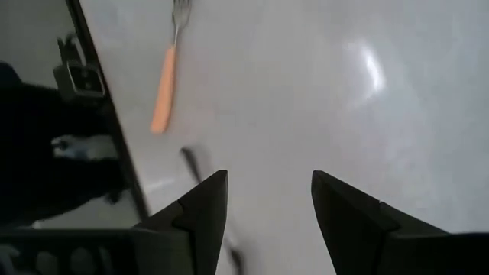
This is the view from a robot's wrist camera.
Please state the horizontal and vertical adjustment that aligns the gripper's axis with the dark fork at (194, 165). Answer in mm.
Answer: Left: 78mm, down: 84mm
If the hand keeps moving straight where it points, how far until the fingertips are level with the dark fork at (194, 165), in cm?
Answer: Around 18.1cm
